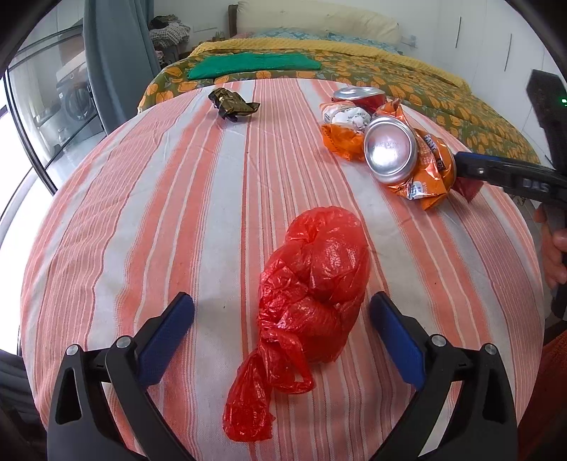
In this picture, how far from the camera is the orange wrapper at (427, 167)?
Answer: Roughly 13.6 centimeters.
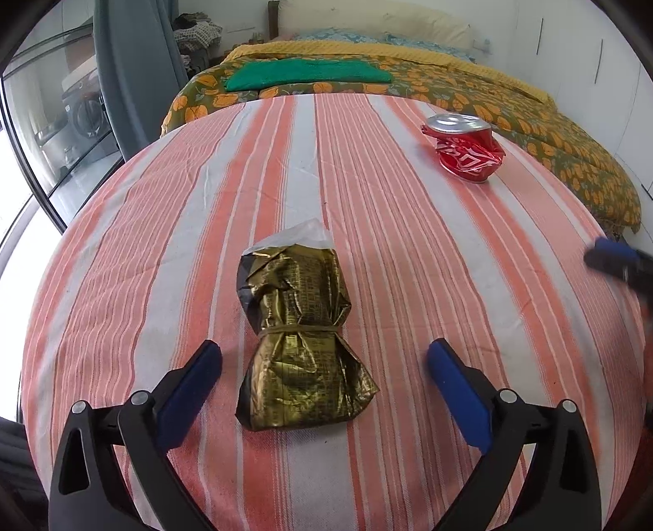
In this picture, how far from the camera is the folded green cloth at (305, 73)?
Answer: Roughly 42.8 centimeters.
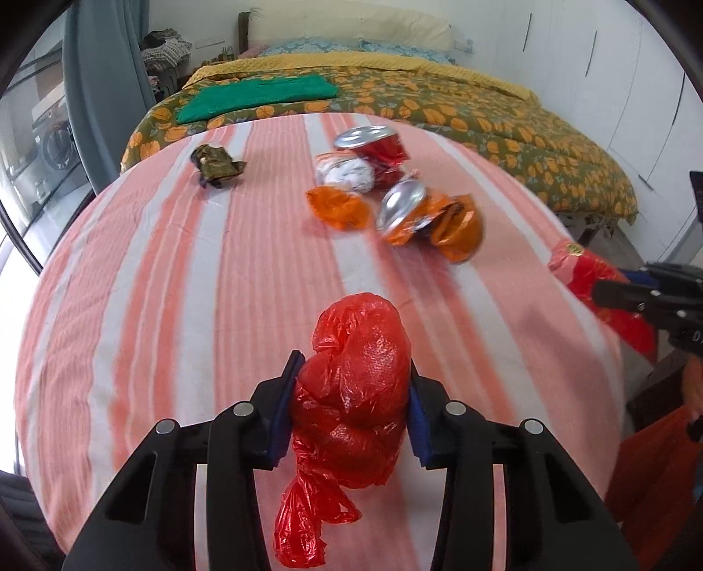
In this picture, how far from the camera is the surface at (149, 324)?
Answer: Roughly 14.8 centimeters.
